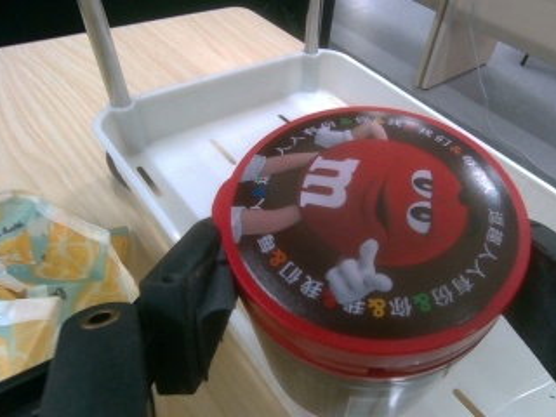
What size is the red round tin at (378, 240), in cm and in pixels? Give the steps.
Real size ~ 6.5 cm
Endpoints: (241, 290), (516, 192)
Size in pixels = sqrt((516 - 241)**2 + (290 - 192)**2) = 292 px
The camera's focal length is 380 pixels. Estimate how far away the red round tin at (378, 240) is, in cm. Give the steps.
Depth = focal length * real size / size in pixels = 380 * 6.5 / 292 = 8.5 cm
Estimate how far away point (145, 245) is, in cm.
26.3
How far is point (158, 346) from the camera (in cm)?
6.8
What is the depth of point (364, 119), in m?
0.105
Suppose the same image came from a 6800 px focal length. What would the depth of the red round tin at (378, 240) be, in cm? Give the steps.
Depth = focal length * real size / size in pixels = 6800 * 6.5 / 292 = 151.4 cm
